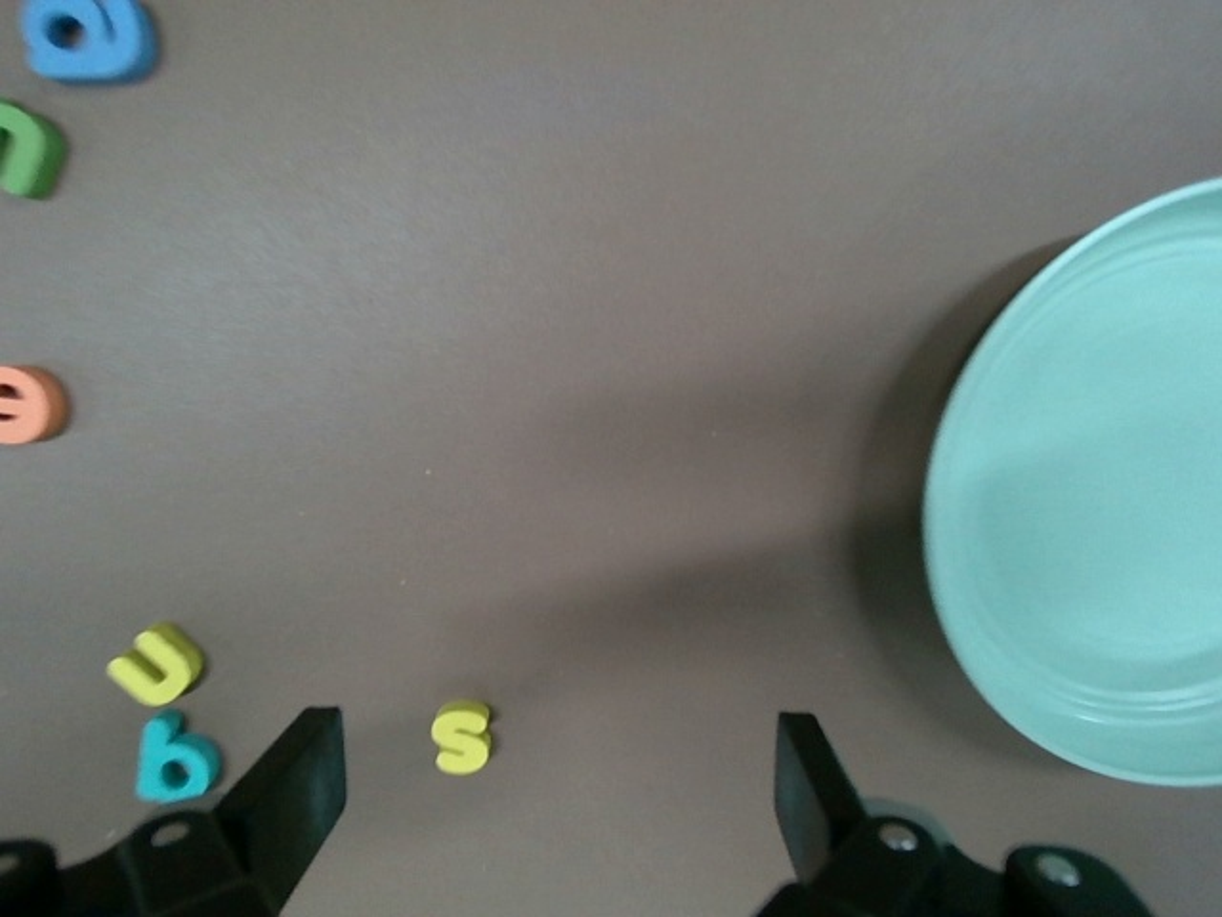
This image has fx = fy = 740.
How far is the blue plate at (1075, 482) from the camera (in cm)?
24.2
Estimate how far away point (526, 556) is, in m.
0.258
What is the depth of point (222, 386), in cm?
24.6
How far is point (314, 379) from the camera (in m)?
0.246
